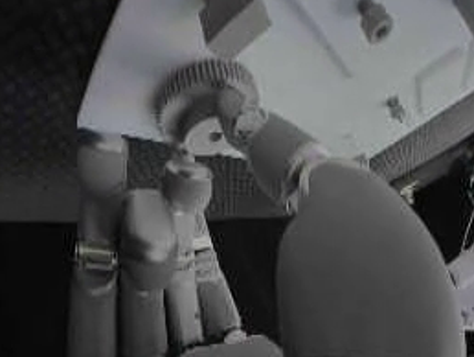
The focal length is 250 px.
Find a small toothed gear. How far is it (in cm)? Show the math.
Position in the image: (190, 94)
Edge pixels: (173, 142), (234, 61)
Span in pixels = sqrt((234 - 173)^2 + (142 - 61)^2) = 101 px
Real span: about 4.9 cm
Distance = focal length * real span / span in pixels = 250 * 4.9 / 101 = 12.1 cm
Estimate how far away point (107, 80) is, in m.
0.103
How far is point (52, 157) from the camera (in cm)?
13.4
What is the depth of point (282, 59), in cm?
13.1
